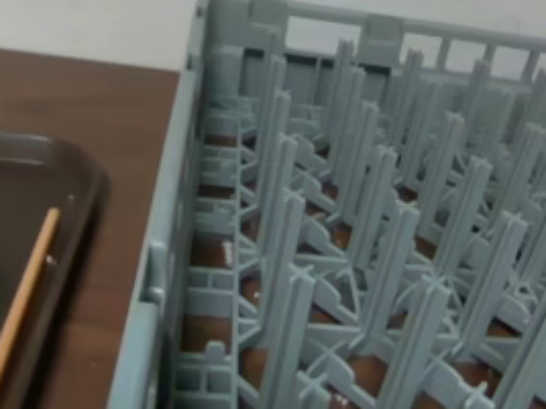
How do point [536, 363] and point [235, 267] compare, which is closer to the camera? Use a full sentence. Of point [235, 267] and point [536, 363], the one nearer the lens is point [536, 363].
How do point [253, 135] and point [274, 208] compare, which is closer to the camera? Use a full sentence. Of point [274, 208] and point [253, 135], the one nearer the lens is point [274, 208].
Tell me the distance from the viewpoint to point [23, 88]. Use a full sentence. The range from the camera to point [23, 88] is 53.9 cm.
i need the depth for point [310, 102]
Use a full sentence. In this image, the depth of point [310, 102] is roughly 54.4 cm.
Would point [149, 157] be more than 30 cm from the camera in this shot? yes
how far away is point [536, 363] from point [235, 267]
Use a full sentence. Point [235, 267] and point [536, 363] sit about 16.0 cm from each other.
